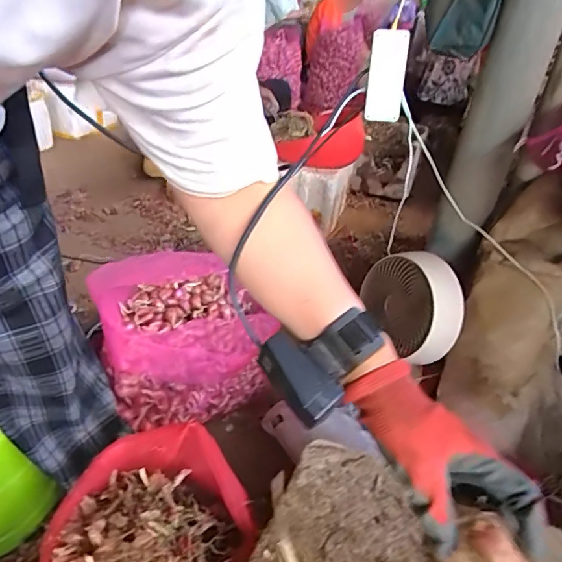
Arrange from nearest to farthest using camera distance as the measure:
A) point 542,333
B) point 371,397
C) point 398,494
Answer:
point 371,397 < point 398,494 < point 542,333

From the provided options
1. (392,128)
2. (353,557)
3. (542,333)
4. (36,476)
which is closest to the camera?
(353,557)

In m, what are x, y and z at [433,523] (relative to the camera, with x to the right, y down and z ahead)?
(0.100, 0.159, 0.309)

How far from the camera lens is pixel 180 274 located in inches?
44.58

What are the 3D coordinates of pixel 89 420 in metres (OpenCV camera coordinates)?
(-0.361, 0.263, 0.889)

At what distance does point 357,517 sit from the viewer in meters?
0.64

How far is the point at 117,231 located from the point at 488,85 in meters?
1.57

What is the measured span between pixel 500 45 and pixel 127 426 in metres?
1.15

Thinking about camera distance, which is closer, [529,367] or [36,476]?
[36,476]

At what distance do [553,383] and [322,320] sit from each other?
94.1cm

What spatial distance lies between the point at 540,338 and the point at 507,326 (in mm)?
75

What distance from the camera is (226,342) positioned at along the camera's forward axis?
1.07 metres

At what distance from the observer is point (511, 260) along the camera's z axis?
1095 millimetres

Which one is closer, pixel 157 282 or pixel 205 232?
pixel 205 232

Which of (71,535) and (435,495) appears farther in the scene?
(71,535)

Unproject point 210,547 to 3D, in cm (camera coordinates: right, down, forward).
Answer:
(-9.6, 36.2, 64.2)

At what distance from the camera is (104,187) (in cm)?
240.4

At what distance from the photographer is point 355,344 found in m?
0.36

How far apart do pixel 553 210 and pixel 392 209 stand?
1.38m

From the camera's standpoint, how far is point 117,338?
3.174 ft

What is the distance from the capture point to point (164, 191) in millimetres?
2334

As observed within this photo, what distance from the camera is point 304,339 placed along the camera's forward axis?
0.38 metres

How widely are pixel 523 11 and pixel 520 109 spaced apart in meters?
0.21
